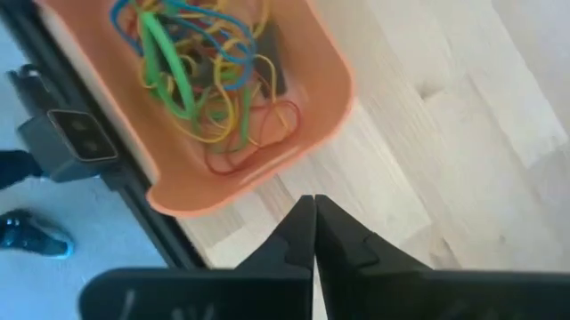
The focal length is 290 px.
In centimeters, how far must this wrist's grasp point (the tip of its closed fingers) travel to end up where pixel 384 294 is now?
6.2

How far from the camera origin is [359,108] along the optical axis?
24.8 centimetres

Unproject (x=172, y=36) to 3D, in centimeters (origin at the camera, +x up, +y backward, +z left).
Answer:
(8.6, -20.0, 7.7)

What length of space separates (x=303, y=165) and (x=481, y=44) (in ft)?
0.606

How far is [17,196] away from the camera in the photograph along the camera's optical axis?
28.72 inches

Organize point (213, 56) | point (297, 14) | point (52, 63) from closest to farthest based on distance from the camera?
point (297, 14) < point (213, 56) < point (52, 63)

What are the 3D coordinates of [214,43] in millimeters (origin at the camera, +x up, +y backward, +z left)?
(81, -199, 48)

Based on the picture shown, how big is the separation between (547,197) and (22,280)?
1064 millimetres

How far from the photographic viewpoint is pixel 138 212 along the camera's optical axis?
249 mm

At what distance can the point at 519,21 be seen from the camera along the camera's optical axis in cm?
24.5

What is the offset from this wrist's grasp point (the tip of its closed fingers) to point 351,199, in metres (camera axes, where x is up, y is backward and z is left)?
(-0.015, -0.144, -0.049)

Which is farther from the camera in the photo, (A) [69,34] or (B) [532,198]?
(B) [532,198]

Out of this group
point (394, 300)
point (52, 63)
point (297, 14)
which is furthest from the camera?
point (52, 63)

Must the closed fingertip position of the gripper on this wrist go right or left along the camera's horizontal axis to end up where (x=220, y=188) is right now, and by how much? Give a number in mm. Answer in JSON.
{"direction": "left", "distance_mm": 54}

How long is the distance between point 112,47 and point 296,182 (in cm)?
18.3

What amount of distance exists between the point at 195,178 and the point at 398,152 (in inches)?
6.72

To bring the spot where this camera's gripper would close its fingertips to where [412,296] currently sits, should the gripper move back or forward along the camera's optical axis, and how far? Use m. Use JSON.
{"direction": "back", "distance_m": 0.070}

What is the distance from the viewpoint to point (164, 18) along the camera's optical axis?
0.199 m

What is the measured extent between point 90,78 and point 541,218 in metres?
0.412

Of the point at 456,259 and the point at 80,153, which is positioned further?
the point at 456,259

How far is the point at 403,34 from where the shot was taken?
0.801 ft

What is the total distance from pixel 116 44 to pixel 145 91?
4.4 cm

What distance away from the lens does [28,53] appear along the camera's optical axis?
0.237 m

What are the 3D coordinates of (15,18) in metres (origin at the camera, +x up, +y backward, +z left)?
(0.115, -0.233, 0.216)

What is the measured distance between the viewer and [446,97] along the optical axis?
249mm

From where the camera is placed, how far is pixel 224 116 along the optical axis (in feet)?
0.780

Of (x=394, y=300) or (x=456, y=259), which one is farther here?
(x=456, y=259)
